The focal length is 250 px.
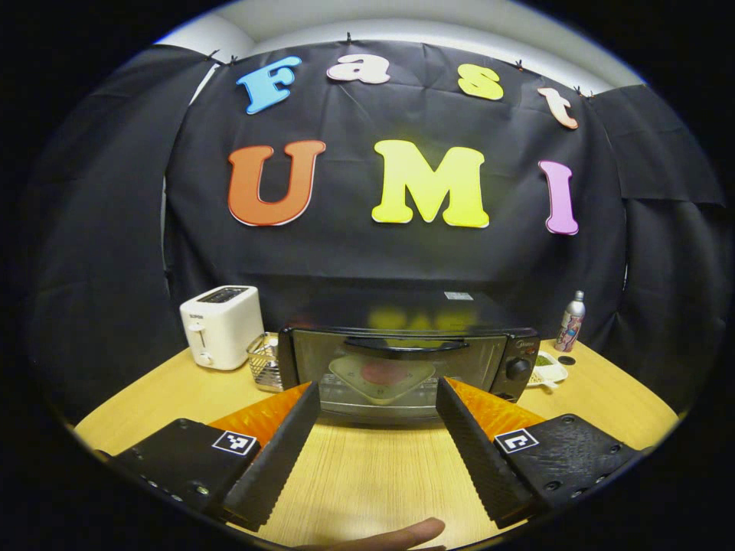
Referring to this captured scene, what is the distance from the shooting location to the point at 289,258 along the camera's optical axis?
63.5 centimetres

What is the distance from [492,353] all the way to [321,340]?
19.5 centimetres

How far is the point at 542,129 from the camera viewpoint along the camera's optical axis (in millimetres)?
531

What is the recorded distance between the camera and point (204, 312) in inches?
14.75

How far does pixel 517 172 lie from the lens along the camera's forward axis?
58.5 centimetres

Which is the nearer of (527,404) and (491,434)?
(491,434)

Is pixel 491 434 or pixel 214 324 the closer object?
pixel 491 434

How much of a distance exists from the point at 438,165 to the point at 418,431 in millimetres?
708

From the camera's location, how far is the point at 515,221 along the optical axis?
60.2 centimetres

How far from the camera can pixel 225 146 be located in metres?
0.582

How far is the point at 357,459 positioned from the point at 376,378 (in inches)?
5.44

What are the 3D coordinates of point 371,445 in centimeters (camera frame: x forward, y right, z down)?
(25.8, 0.2, 26.4)

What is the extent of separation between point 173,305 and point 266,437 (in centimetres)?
81.1

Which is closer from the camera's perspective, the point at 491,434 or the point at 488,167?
the point at 491,434

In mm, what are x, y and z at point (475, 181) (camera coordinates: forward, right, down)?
(608, 308, -310)

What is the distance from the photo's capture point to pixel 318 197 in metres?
0.621

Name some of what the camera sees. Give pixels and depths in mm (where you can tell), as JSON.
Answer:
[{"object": "wooden table", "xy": [367, 474]}, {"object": "bottle", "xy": [570, 321], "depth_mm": 440}, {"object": "white toaster", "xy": [222, 325], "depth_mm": 392}, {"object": "white compartment tray", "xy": [547, 371], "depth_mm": 368}, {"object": "black electric oven", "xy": [406, 367], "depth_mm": 258}, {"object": "wire basket", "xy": [266, 360]}]

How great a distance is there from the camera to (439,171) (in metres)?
0.610
